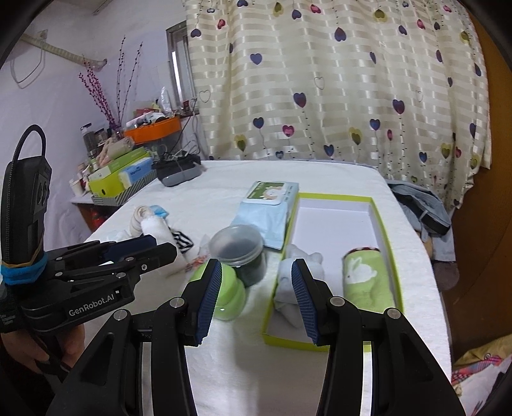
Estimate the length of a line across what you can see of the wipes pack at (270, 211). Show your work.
True size ≈ 7.9 cm
Opposite edges: (240, 203), (289, 217)
Apparent size = √((289 − 240)² + (217 − 203)²) = 51 px
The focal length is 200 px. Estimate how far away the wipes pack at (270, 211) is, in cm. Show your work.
Distance = focal length × true size ÷ apparent size = 200 × 7.9 ÷ 51 = 31.0 cm
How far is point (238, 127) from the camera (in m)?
0.740
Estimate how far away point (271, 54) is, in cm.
57.4
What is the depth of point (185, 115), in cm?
85.5
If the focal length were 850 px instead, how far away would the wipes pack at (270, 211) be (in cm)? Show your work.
Distance = focal length × true size ÷ apparent size = 850 × 7.9 ÷ 51 = 131.7 cm
